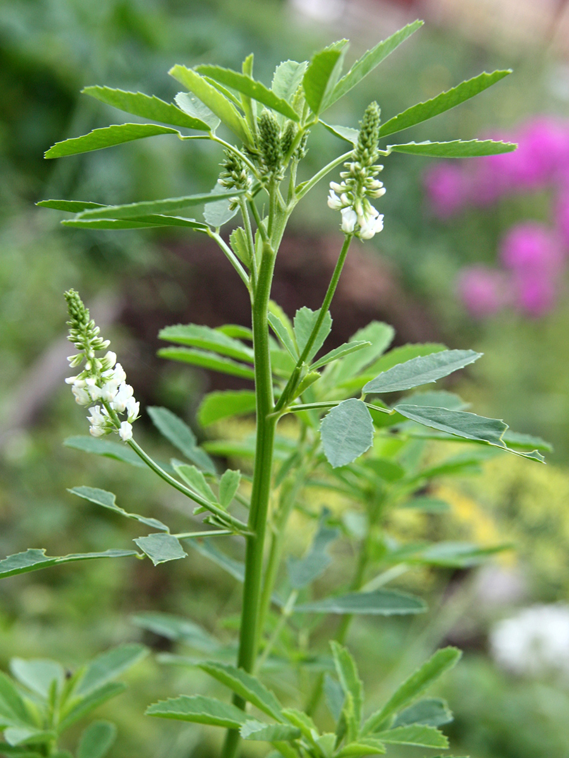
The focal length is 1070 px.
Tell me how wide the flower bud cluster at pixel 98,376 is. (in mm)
11mm.
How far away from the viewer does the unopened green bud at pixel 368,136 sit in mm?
205mm.
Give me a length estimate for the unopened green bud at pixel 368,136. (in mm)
13mm.
